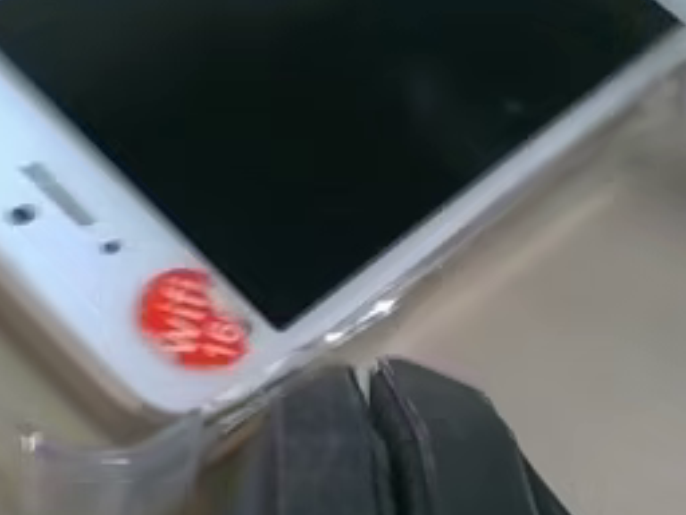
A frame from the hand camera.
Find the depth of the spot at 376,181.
Around 12.9 cm.

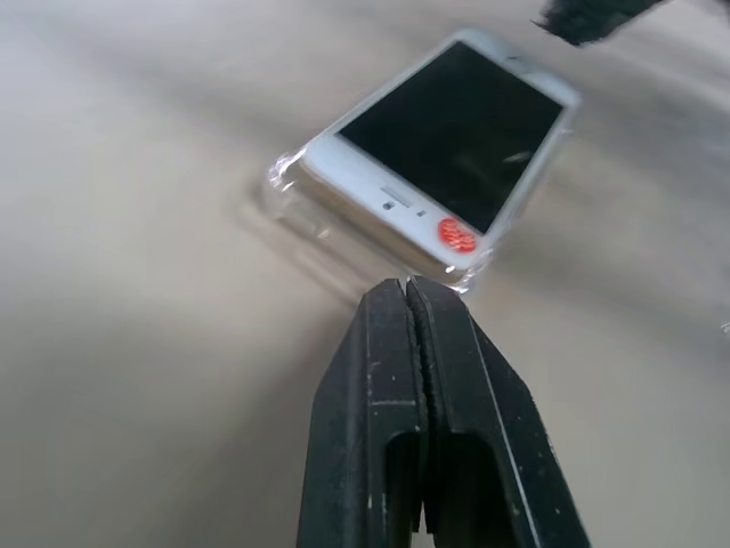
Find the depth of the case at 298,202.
Around 11.9 cm.

